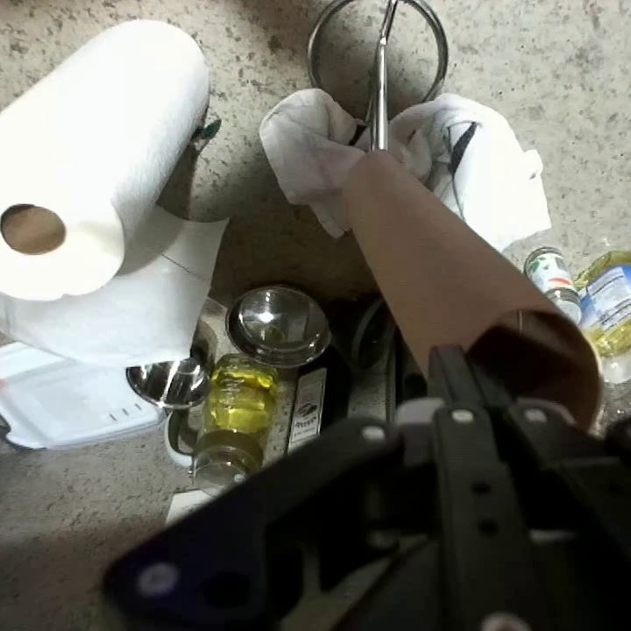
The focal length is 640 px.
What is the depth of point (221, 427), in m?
0.77
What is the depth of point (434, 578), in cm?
8.7
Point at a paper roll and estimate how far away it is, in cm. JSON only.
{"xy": [77, 270], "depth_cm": 44.3}
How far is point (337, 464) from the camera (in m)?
0.11
